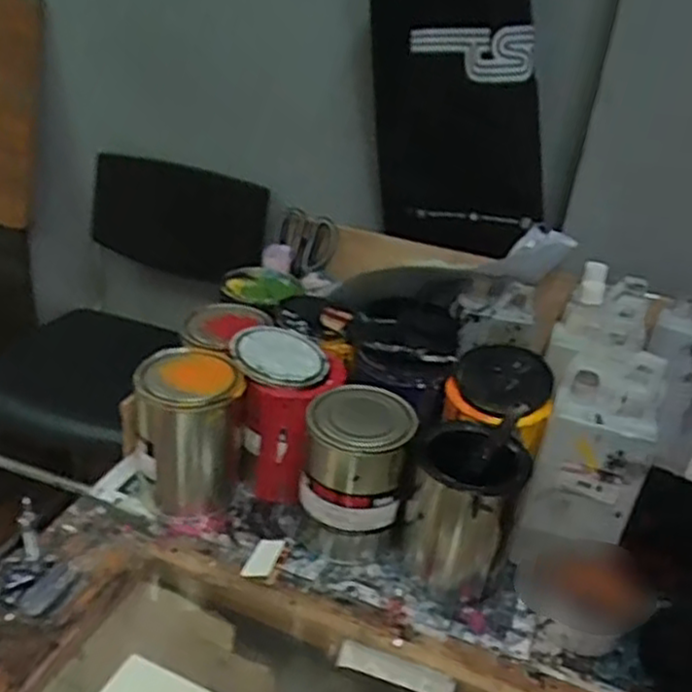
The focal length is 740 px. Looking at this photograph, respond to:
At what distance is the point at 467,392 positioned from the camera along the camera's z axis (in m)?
0.77

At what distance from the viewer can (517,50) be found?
885mm

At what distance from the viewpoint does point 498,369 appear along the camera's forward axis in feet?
2.60

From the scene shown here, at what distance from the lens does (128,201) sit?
1.21 m

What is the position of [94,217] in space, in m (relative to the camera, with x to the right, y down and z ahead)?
(-0.419, -0.215, 1.230)

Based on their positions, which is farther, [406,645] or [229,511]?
[229,511]

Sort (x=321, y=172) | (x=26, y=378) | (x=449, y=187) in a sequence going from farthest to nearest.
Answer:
1. (x=26, y=378)
2. (x=321, y=172)
3. (x=449, y=187)

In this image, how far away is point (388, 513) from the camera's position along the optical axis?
0.71 meters

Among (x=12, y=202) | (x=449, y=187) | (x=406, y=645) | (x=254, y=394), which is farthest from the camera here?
(x=12, y=202)

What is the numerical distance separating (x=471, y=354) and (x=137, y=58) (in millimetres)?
747

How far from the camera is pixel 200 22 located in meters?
1.04

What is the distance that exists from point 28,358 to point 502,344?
967 millimetres

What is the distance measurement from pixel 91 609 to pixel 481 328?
492 mm

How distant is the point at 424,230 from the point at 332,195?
157 millimetres

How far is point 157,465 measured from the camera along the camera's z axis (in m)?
0.74

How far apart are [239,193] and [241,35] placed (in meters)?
0.27

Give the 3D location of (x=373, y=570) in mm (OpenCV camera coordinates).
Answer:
(27, 221, 729)

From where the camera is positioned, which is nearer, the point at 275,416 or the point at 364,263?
the point at 275,416

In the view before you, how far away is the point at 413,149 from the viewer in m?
0.99

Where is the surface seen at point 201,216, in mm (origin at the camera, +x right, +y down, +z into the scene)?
(-239, -215, 1220)

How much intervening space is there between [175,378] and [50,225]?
0.68 metres

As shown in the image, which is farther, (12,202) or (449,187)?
(12,202)

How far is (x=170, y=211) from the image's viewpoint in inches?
47.88
